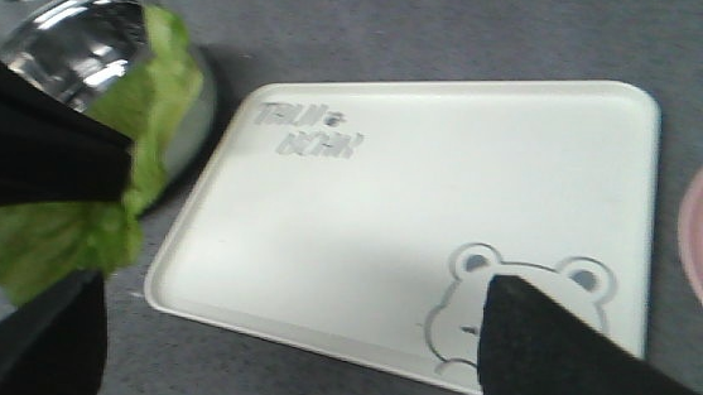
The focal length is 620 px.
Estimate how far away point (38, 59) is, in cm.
69.4
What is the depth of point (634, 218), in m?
0.415
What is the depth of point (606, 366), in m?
0.085
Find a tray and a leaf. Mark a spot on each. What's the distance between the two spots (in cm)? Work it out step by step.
Tray: pixel (463, 170), depth ≈ 49.9 cm
Leaf: pixel (52, 237), depth ≈ 25.2 cm
Gap in the image plane ≈ 23.2 cm
Depth gap = 49.9 - 25.2 = 24.7 cm
Distance = sqrt(gap in the image plane^2 + depth gap^2) = sqrt(23.2^2 + 24.7^2) = 33.9 cm
